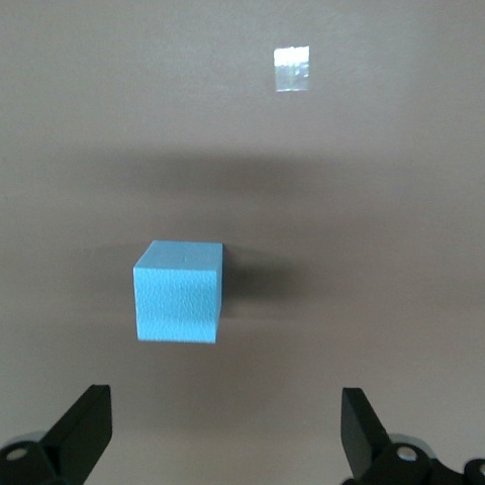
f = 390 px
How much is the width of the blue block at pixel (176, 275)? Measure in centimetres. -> 6.2 cm.
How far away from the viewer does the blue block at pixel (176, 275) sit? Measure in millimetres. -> 281 mm.
